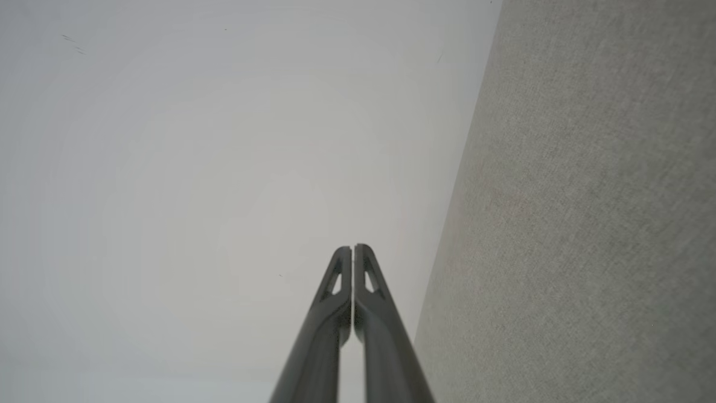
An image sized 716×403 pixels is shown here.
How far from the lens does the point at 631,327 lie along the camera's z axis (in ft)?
0.472

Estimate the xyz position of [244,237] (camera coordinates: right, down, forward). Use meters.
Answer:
(-0.232, 0.074, 0.607)

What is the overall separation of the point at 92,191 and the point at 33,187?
4.30 inches

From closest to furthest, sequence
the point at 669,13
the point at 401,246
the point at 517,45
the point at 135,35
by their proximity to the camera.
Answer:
the point at 669,13
the point at 517,45
the point at 135,35
the point at 401,246

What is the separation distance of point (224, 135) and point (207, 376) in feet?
2.200

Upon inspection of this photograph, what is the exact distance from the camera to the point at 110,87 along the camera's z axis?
1.539 ft

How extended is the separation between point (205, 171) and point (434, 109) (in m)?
0.435

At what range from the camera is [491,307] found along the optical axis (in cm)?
27.4

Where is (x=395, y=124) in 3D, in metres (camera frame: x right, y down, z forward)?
(0.070, -0.140, 0.556)

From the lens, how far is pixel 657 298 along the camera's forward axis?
0.133m

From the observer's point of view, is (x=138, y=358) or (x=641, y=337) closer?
(x=641, y=337)

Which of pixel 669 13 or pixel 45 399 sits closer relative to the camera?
pixel 669 13

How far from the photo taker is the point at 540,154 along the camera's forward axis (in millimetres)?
219

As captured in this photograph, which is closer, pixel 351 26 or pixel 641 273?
pixel 641 273

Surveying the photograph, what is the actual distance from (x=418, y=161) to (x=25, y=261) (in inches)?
33.07

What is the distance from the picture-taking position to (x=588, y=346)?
16.8cm

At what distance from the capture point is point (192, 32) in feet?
1.471

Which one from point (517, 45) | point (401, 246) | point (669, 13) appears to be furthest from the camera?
point (401, 246)

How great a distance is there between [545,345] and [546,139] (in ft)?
0.459

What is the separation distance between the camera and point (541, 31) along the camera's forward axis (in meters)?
0.228

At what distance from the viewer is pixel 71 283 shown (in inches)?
24.42

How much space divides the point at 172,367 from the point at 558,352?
912 mm

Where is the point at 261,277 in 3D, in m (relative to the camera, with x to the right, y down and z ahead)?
(-0.211, 0.166, 0.649)
